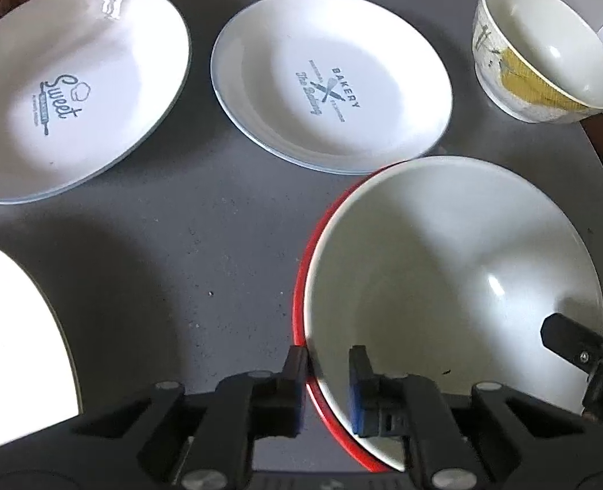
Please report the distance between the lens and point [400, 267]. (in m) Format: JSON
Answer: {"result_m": 0.187}
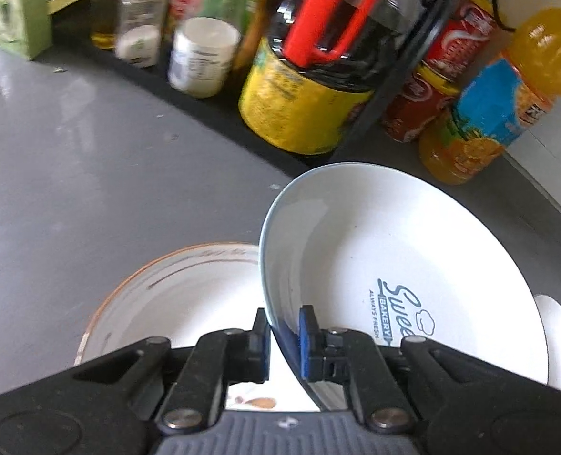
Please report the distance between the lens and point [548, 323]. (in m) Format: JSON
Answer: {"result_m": 0.325}
